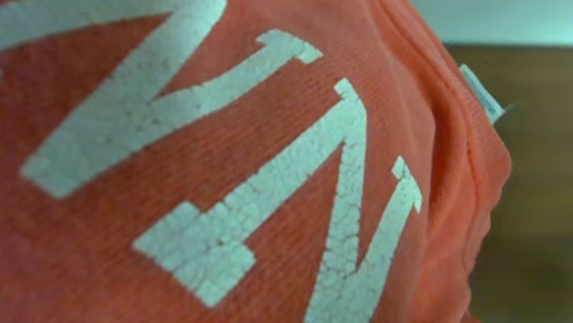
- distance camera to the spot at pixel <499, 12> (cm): 26.2
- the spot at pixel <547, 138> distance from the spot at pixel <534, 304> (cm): 12.6
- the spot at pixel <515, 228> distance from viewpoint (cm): 27.5
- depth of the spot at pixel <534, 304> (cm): 26.4
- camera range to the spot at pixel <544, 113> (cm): 28.9
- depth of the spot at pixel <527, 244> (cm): 27.2
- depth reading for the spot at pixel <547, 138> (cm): 28.6
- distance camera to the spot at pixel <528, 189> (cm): 27.9
